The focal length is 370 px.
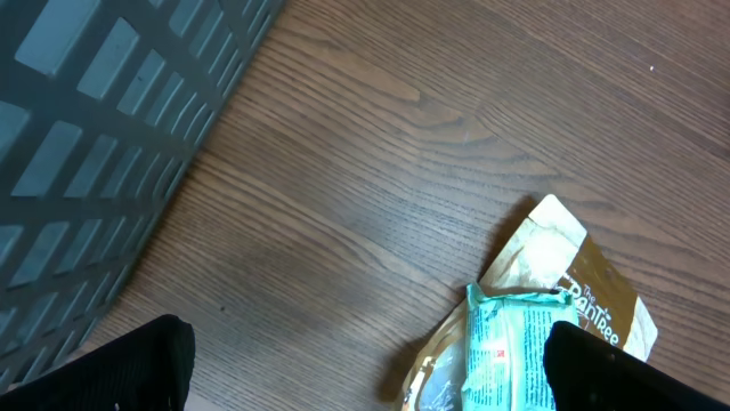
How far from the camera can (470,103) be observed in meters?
0.297

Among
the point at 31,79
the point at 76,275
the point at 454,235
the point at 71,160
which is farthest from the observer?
the point at 454,235

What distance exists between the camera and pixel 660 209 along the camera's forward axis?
309 mm

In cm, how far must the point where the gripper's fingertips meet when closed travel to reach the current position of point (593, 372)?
5.2

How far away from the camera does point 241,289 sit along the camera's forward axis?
0.277 metres

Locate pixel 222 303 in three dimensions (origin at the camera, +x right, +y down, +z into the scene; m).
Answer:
(-0.108, 0.072, 0.276)

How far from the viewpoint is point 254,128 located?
28.1 centimetres

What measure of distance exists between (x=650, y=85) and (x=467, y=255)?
0.708 feet

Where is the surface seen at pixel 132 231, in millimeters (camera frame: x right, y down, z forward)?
(-144, 15, 225)

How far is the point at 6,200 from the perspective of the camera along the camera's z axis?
4.58 inches

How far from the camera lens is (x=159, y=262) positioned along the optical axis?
0.273 m

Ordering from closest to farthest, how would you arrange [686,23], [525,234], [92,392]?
[92,392]
[525,234]
[686,23]

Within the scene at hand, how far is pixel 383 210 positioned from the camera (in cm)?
28.8

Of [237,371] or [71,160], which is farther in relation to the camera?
[237,371]

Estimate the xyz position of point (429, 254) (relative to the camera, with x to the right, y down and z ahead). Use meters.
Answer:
(0.049, 0.037, 0.290)

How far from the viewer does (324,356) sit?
28.2 centimetres

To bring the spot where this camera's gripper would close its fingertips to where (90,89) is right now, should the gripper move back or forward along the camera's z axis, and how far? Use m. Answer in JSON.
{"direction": "forward", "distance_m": 0.031}

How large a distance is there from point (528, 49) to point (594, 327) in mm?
219

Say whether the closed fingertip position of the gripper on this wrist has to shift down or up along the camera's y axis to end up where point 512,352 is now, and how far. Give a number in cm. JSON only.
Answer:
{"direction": "down", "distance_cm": 6.5}

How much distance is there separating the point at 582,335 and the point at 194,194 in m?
0.265

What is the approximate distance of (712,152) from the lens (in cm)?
31.4

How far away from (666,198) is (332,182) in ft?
0.921

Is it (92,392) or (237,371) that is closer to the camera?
(92,392)

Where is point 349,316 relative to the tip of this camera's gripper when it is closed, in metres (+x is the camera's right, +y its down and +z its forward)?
(-0.012, 0.051, 0.189)

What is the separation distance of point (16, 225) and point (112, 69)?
0.208 feet

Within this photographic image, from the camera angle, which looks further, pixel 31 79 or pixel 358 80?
pixel 358 80

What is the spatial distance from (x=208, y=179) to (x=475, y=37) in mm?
239
